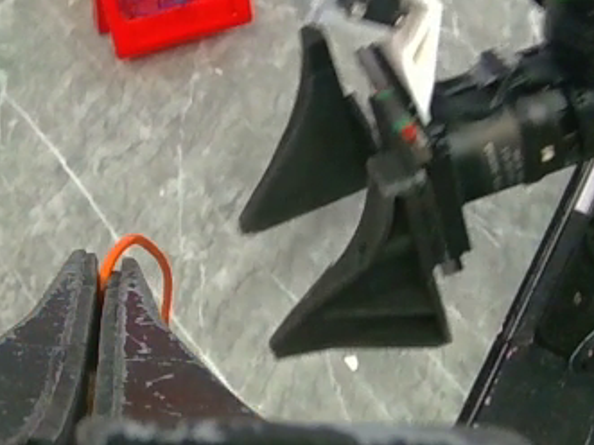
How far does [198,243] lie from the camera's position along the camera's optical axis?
1.838ft

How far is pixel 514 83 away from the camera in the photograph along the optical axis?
1.135 ft

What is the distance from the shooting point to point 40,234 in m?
0.543

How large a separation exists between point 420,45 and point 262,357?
273 mm

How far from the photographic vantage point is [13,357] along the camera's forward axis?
89 millimetres

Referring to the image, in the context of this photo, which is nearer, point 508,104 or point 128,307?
point 128,307

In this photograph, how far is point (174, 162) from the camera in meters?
0.592

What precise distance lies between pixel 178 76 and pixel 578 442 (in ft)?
1.269

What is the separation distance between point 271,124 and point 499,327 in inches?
8.76

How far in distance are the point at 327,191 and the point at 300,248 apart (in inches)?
5.63

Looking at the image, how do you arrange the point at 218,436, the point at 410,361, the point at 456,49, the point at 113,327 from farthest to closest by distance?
the point at 456,49, the point at 410,361, the point at 113,327, the point at 218,436

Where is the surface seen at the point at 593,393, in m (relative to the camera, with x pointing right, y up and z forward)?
(0.184, -0.108, 0.547)

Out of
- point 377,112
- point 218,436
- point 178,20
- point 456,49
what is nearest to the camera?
point 218,436

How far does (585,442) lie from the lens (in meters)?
0.529

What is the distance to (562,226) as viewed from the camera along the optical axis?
0.616 metres

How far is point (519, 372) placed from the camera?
550mm

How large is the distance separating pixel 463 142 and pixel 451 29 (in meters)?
0.395

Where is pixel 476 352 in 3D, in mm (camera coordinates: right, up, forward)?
(115, -86, 554)

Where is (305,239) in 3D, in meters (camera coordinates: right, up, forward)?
(0.004, -0.012, 0.576)

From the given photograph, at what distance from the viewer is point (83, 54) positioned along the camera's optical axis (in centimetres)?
63.4

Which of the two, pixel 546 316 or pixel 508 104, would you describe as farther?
pixel 546 316
